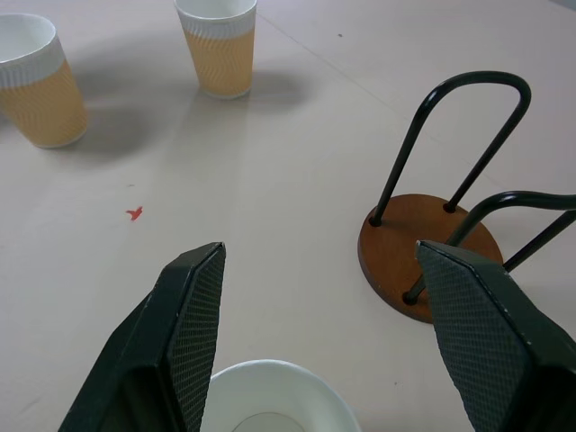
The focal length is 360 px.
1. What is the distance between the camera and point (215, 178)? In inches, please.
Around 11.9 inches
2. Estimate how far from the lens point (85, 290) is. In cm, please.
Around 24.4 centimetres
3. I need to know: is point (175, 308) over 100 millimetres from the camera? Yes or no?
No
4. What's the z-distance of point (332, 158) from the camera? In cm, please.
Around 32.3 centimetres
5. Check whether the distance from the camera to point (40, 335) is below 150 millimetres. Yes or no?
No
